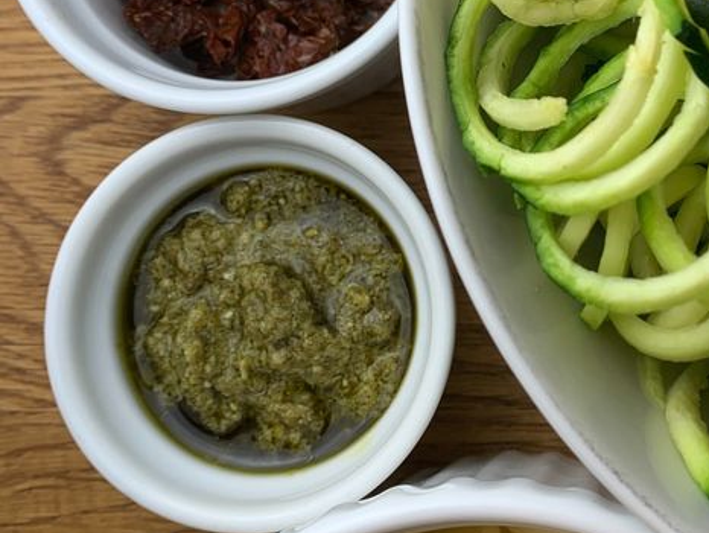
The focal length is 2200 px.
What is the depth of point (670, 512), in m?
0.292
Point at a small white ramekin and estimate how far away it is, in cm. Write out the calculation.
Position in the image: (102, 319)
Opposite edges: (169, 517), (286, 116)
Size in the image = sqrt((286 - 169)**2 + (517 - 116)**2) = 418 px
Real size ~ 6.7 cm
Depth = focal length * real size / size in the image = 2200 * 6.7 / 418 = 35.3 cm
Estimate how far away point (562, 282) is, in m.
0.301
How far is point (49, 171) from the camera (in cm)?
37.7
